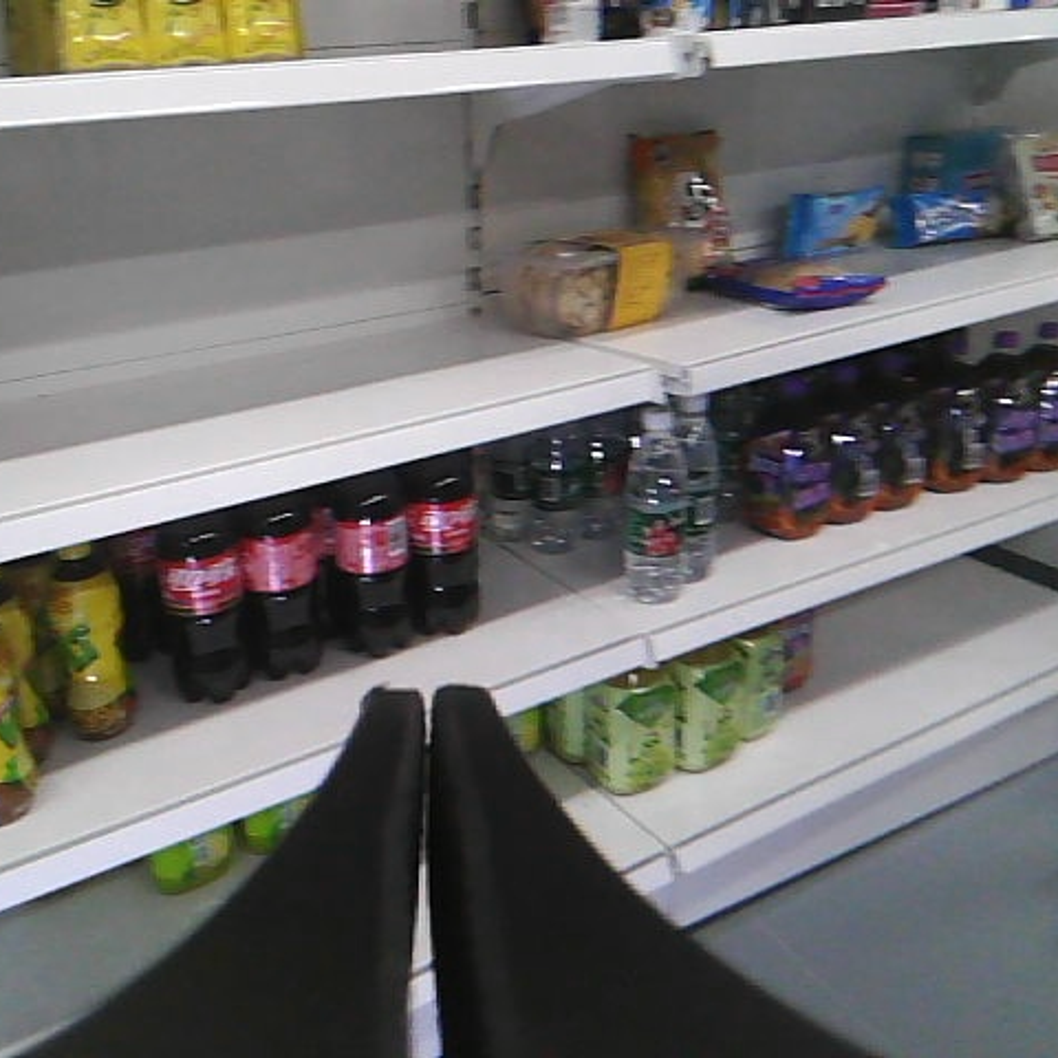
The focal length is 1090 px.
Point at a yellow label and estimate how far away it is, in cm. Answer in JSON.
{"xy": [120, 38], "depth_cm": 82.7}
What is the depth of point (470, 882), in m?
0.080
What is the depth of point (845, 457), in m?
1.368
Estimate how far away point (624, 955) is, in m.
0.069
